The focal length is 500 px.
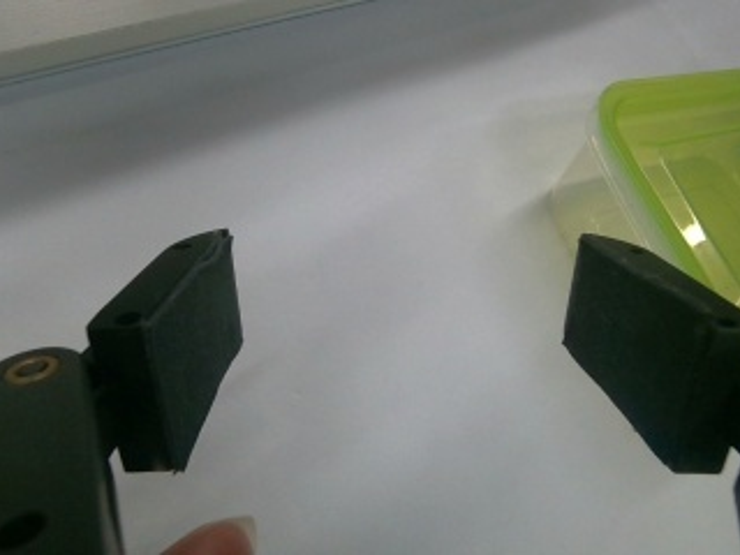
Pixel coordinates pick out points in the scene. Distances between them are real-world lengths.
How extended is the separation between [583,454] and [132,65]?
0.210 m

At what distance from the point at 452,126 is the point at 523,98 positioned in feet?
0.161

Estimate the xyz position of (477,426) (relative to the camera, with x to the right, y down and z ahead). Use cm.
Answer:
(3.5, 4.9, 16.5)

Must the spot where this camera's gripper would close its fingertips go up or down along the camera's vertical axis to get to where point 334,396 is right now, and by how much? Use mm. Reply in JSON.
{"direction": "down", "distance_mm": 41}

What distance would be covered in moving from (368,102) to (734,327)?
16.5 centimetres

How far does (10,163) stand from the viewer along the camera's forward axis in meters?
0.151

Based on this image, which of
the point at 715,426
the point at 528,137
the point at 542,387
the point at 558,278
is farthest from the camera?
the point at 528,137

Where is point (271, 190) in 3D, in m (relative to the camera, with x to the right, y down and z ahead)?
(-0.034, -0.030, 0.176)

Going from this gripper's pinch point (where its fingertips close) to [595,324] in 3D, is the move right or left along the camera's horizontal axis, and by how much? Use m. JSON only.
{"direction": "right", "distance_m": 0.040}

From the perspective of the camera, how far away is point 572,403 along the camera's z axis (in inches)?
7.09

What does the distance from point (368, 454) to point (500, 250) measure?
0.312 ft

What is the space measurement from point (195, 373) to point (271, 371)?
0.215ft

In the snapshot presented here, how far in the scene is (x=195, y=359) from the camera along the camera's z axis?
86mm

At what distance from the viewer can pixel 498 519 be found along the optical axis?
15.4cm

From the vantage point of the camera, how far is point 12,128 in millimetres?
155

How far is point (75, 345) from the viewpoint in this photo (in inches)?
5.39

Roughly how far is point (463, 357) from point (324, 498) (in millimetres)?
65

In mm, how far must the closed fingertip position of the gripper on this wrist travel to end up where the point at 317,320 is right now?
61

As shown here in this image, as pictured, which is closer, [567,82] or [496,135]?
[496,135]

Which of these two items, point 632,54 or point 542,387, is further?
point 632,54

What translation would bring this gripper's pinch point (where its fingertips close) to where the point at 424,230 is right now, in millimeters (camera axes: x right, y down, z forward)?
(16, -13, 82)

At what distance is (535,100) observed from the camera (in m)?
0.243

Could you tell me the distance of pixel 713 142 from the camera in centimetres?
20.9

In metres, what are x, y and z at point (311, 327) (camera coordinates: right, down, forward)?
(-0.019, 0.016, 0.160)

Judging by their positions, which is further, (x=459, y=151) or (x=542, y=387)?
(x=459, y=151)

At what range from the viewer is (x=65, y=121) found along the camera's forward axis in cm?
16.2

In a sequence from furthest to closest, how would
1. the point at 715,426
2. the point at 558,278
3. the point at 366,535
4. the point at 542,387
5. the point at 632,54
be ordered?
1. the point at 632,54
2. the point at 558,278
3. the point at 542,387
4. the point at 366,535
5. the point at 715,426
